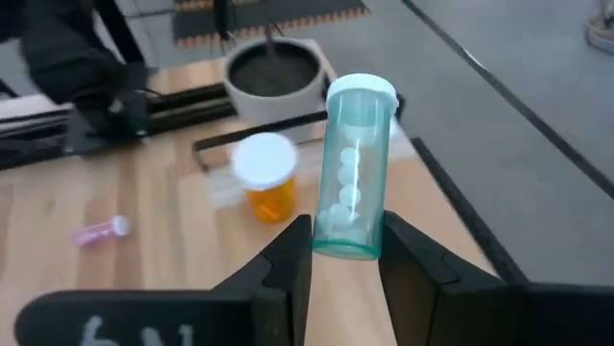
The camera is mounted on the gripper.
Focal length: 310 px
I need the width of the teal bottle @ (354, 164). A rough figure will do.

about 23 millimetres

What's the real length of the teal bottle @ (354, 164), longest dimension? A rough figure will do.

about 67 millimetres

